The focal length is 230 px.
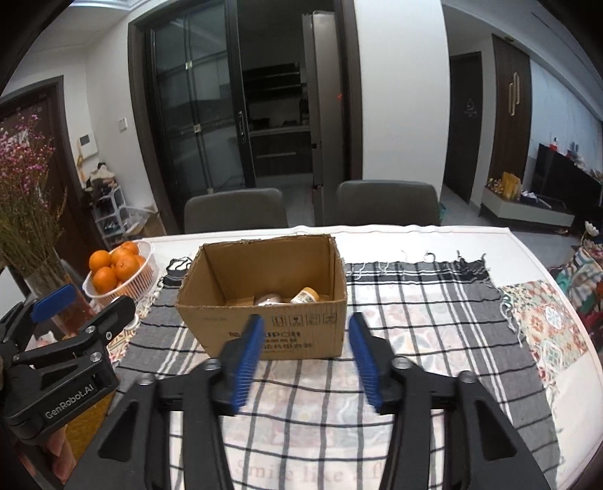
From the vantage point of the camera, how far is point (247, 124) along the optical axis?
1.315m

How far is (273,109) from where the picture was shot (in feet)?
9.797

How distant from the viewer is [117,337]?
1.296ft

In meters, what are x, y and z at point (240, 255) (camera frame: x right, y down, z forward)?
(-0.114, -0.008, 0.399)

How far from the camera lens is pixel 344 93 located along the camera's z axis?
119.5 centimetres

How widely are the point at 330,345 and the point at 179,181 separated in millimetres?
1766

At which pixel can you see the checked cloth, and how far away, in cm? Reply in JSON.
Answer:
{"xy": [415, 320], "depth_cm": 40.2}

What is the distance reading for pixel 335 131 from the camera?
1430 mm

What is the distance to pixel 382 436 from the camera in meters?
0.244

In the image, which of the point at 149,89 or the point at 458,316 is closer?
the point at 458,316

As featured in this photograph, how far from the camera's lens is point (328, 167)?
1.605m

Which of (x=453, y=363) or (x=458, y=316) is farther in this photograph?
(x=458, y=316)

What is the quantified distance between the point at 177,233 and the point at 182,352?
1.724 m

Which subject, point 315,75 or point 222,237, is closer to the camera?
point 222,237

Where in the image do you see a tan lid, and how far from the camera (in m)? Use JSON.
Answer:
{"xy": [306, 294], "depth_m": 0.410}

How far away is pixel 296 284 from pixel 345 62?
4.532ft

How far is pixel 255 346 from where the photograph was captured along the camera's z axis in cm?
9.8

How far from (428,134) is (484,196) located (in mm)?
1561

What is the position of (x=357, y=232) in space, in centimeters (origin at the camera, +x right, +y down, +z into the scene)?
(15.5, -8.0, 66.8)
